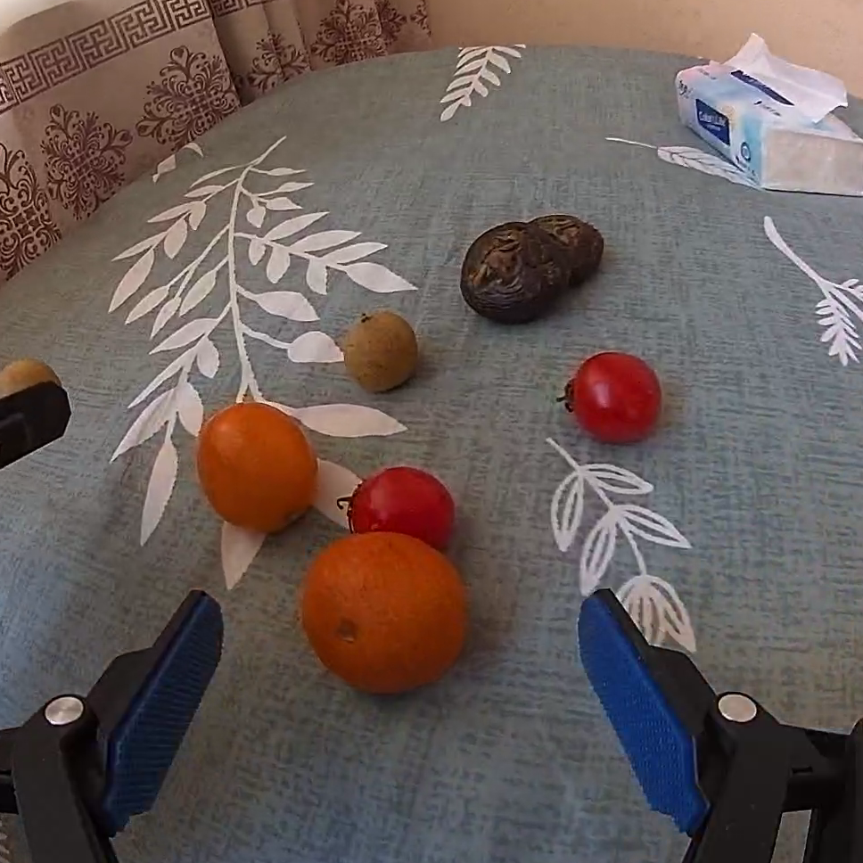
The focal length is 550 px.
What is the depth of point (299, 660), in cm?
14.1
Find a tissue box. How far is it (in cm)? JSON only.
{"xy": [735, 114], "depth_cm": 23.5}
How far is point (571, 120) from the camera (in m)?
0.329
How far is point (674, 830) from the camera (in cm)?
9.2
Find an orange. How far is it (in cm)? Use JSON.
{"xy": [383, 601], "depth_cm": 11.6}
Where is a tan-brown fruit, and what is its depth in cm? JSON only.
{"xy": [379, 347], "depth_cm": 18.6}
